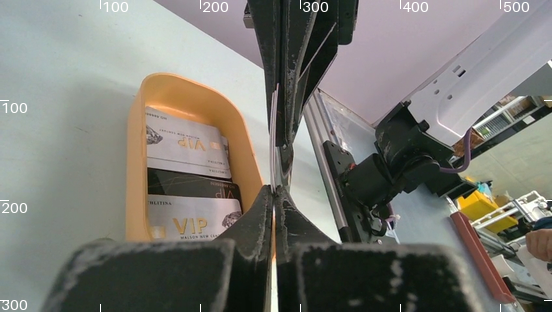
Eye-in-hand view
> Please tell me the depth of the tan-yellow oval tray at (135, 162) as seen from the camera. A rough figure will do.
about 8 inches
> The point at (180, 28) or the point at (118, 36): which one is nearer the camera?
the point at (118, 36)
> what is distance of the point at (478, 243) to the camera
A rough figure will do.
about 24 inches
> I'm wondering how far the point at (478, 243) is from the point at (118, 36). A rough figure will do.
about 30 inches
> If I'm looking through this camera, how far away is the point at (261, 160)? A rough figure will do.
about 13 inches
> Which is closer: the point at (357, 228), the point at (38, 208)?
the point at (38, 208)
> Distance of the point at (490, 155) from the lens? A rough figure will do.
about 139 inches
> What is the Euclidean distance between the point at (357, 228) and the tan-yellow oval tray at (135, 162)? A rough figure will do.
about 11 inches
